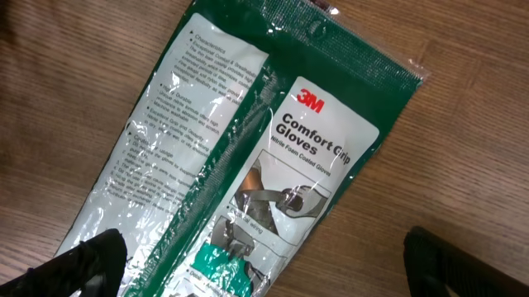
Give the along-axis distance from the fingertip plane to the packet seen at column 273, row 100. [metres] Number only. 0.080
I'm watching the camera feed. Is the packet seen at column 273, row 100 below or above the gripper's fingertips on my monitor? above
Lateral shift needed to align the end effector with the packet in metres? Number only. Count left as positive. -0.005
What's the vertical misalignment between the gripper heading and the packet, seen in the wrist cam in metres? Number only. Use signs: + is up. 0.030
